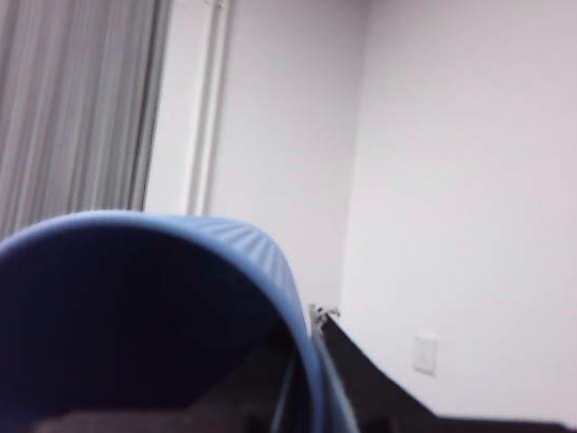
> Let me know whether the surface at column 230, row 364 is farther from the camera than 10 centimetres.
yep
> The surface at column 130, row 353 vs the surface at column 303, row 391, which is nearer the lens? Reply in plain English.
That would be the surface at column 303, row 391.
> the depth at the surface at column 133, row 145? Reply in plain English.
Depth: 153.1 centimetres.
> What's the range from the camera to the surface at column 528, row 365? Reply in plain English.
Depth: 99.3 centimetres.
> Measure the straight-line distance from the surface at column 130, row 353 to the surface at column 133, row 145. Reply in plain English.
Roughly 145.9 centimetres.
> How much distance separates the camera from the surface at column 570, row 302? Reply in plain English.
Approximately 95.6 centimetres.
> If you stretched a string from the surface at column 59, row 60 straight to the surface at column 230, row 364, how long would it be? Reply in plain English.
The distance is about 152.7 centimetres.
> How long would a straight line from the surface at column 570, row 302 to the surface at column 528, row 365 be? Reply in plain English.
approx 15.9 centimetres
